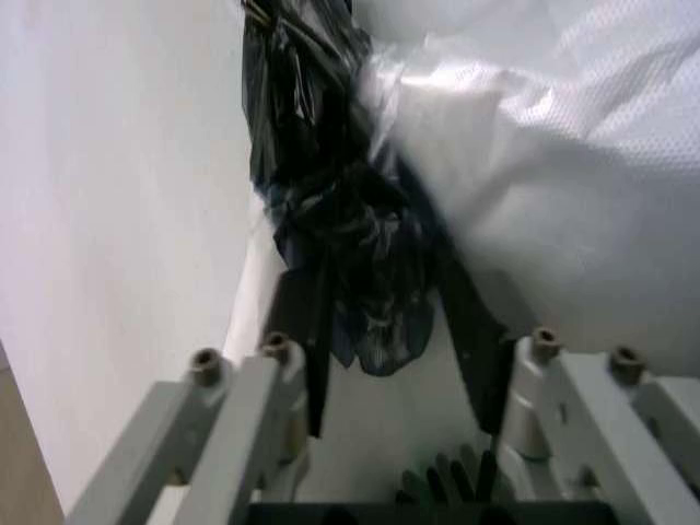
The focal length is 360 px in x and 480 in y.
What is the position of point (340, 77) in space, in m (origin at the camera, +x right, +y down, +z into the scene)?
(-0.002, -0.048, 0.119)

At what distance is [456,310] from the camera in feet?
0.37

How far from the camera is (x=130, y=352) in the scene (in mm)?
334

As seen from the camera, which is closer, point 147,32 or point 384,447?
point 384,447

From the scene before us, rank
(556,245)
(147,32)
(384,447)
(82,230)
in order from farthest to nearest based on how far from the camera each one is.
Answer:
1. (82,230)
2. (147,32)
3. (384,447)
4. (556,245)

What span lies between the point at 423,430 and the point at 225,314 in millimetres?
142

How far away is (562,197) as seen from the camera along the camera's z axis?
3.55 inches

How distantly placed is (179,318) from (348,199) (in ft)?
0.64

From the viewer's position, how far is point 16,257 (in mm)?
485

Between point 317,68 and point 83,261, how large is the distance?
35.3 cm

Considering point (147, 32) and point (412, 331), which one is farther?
point (147, 32)

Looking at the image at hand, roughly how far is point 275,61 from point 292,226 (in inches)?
1.78

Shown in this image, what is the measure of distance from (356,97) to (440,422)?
0.10 meters

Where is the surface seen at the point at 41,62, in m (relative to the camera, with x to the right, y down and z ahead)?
(-0.285, -0.142, 0.327)

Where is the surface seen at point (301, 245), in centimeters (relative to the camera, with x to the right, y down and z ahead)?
(-1.7, -0.6, 13.4)

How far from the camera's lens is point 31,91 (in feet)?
1.15

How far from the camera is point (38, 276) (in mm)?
450

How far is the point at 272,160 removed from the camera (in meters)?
0.14

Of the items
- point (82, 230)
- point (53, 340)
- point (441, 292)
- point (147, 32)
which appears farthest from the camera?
point (53, 340)

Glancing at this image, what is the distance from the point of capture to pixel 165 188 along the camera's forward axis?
24.7 cm

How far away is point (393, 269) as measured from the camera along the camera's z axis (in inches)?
4.94

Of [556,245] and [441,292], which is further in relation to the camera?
[441,292]

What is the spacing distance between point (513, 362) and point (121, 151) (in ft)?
0.97
